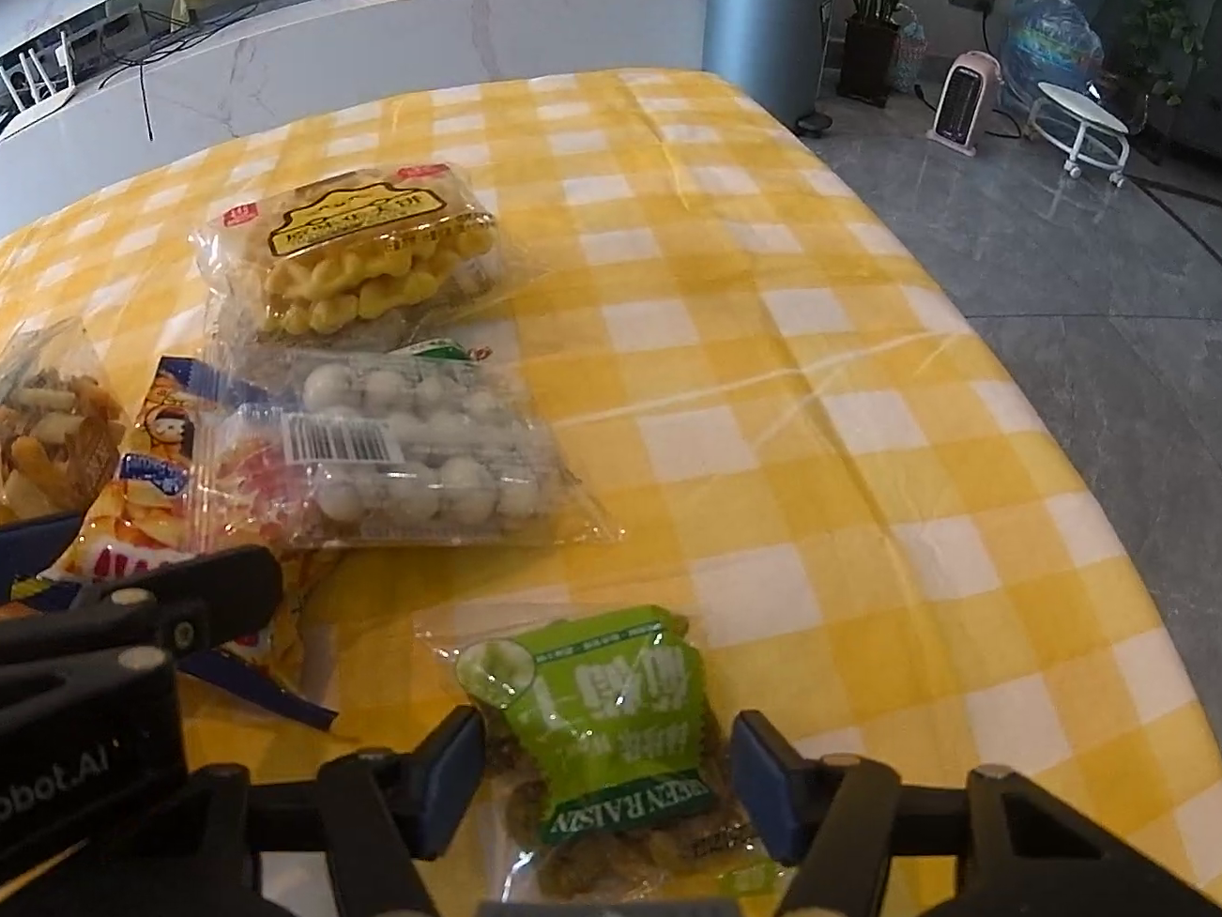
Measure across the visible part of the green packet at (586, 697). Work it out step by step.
Real size ≈ 4.3 cm
Edge pixels: (567, 620), (620, 832)
Apparent size = √((620 - 567)² + (832 - 620)²) = 219 px
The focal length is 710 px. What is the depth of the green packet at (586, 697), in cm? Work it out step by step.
Depth = focal length × real size / apparent size = 710 × 4.3 / 219 = 13.9 cm
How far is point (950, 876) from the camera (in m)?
0.14
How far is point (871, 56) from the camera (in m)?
1.27
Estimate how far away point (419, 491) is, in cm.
16.9
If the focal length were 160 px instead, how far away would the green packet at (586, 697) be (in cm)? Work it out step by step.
Depth = focal length × real size / apparent size = 160 × 4.3 / 219 = 3.1 cm
